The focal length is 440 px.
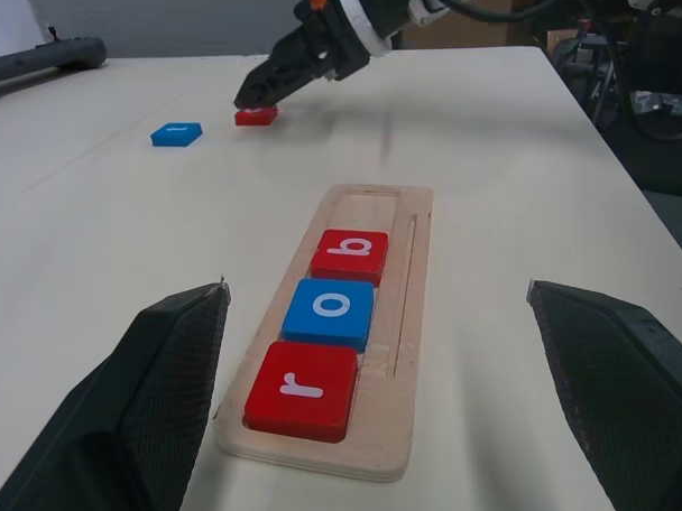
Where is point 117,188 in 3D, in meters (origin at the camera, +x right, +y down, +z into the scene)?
(-0.147, -0.044, 0.289)

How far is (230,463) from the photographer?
0.427 feet

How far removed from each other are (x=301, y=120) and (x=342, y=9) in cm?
9.8

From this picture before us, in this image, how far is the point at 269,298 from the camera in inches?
7.54

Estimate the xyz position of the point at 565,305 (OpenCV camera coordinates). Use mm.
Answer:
(45, 10, 88)

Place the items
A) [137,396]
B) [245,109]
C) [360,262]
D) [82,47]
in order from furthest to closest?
[82,47] → [245,109] → [360,262] → [137,396]

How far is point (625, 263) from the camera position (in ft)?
0.647

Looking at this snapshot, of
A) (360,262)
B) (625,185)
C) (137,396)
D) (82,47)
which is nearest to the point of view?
(137,396)

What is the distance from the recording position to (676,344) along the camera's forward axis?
6.8 centimetres

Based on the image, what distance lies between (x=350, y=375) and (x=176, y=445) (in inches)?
2.88

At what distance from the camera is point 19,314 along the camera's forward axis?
191mm

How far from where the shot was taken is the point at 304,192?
269mm

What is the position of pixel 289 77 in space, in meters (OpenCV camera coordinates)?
(-0.039, -0.138, 0.339)

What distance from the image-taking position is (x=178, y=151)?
0.336 meters

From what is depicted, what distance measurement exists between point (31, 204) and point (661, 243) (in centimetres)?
35.7

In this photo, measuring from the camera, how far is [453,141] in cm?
31.9

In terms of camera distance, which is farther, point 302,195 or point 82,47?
point 82,47

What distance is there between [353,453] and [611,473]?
0.223 ft

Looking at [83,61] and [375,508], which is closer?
[375,508]

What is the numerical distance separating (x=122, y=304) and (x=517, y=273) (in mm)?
175

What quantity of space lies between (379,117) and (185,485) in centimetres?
33.8

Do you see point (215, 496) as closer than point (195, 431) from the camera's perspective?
No

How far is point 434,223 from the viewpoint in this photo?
232 mm
